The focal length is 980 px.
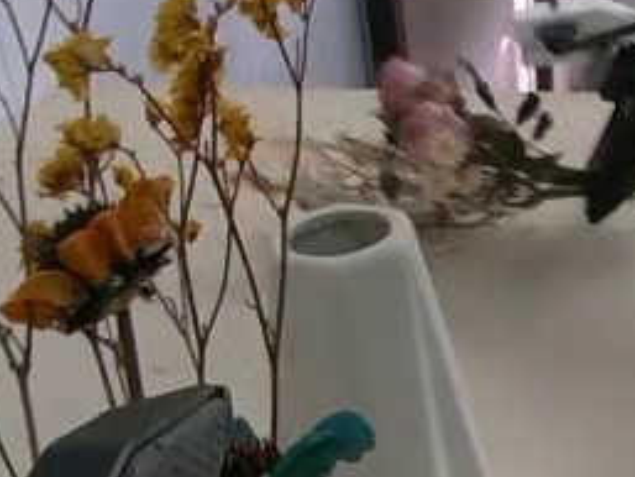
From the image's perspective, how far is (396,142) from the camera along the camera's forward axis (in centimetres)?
63.1

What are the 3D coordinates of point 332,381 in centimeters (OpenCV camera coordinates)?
(0.5, 4.2, 28.5)

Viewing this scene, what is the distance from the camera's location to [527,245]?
0.59 meters

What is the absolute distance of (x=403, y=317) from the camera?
0.28m

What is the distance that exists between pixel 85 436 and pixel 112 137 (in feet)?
0.41

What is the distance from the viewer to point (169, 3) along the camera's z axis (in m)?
0.17

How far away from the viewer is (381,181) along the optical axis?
647 mm

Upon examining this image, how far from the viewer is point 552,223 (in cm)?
61.7

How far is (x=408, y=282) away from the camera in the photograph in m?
0.28

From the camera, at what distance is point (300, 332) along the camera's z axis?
0.939 feet

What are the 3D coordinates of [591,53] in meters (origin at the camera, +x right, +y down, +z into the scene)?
(0.159, -0.107, 0.569)

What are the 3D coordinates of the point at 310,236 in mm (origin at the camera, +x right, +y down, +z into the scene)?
(-1, 0, 292)

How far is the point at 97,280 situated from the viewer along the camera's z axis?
0.17 meters
